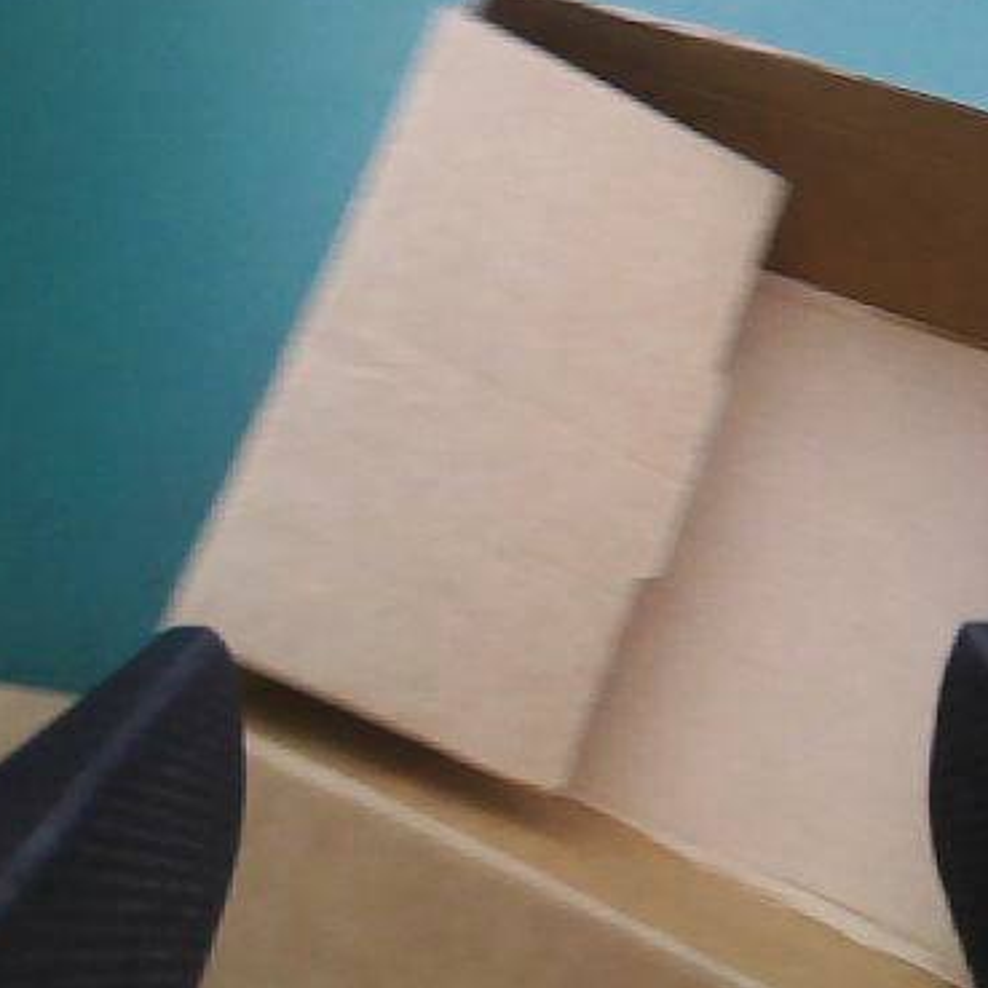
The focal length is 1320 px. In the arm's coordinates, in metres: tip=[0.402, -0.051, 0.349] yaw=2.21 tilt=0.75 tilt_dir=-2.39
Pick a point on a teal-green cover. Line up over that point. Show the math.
Teal-green cover: at (52, 92)
Spot straight below the gripper: (653, 844)
Error right in the image ≈ -0.221 m
Error up in the image ≈ 0.260 m
Image right, in the arm's axes = (cos(yaw), sin(yaw)) = (cos(2.21), sin(2.21)) = (-0.597, 0.803)
Image up, in the arm's axes = (-sin(yaw), cos(yaw)) = (-0.803, -0.597)
Move = error right × image right + error up × image up = -0.221 × (-0.597, 0.803) + 0.260 × (-0.803, -0.597) = (-0.077, -0.333) m
Goal = tip + move = (0.402, -0.051) + (-0.077, -0.333) = (0.325, -0.384) m
Length of the move = √((-0.077)² + (-0.333)²) = 0.342 m
Already lined up (within 0.02 m)? 0.342 ≥ 0.02, so no
